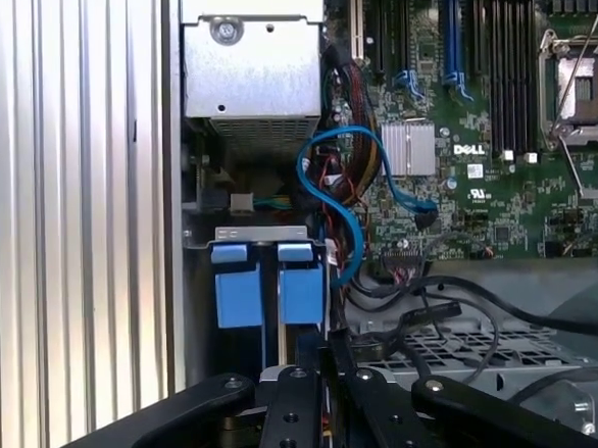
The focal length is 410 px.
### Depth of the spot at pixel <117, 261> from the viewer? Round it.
34 cm

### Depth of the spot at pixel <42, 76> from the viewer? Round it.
33 cm

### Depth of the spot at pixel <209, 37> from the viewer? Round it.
18 cm

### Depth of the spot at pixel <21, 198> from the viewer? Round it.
33 cm

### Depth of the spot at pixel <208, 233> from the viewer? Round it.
21 cm

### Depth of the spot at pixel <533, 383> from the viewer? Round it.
24 cm

